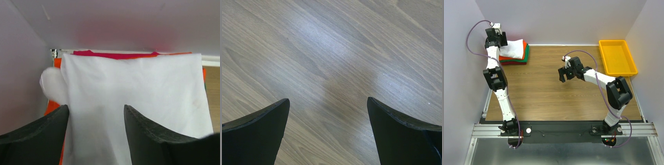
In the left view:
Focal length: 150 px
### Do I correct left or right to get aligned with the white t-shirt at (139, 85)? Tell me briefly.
Right, judging by the image.

